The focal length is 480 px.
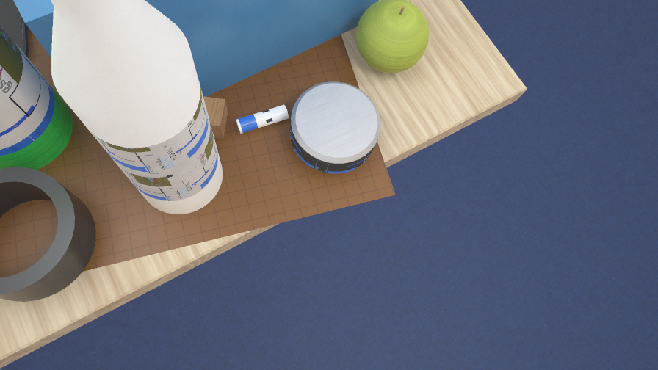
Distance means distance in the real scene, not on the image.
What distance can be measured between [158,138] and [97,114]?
4.1 centimetres

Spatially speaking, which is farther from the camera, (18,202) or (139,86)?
(18,202)

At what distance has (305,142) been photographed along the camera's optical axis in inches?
17.03

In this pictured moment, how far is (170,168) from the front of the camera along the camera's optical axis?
0.334 m

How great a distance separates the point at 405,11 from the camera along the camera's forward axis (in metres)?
0.454

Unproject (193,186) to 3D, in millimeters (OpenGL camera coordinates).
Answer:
(-108, -1, -383)

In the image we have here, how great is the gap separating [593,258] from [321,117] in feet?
4.263

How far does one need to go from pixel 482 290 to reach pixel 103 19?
4.325 ft

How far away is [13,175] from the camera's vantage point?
380 millimetres

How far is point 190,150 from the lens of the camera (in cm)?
33.0

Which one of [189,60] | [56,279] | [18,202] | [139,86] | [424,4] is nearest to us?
[139,86]

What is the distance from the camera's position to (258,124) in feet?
1.508

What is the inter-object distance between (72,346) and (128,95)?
117.8cm

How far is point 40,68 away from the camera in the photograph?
465mm

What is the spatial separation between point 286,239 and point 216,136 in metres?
0.911

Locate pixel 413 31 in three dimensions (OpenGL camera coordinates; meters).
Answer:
(0.080, 0.145, -0.452)

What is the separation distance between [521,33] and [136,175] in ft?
5.418

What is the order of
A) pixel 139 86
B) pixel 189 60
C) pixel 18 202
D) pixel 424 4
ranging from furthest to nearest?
pixel 424 4 → pixel 18 202 → pixel 189 60 → pixel 139 86

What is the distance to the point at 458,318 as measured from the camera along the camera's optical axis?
132.6 centimetres

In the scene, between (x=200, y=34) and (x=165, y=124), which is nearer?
(x=165, y=124)

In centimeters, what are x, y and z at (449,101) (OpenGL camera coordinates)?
(12.7, 8.8, -50.5)

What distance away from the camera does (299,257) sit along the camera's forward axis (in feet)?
4.374
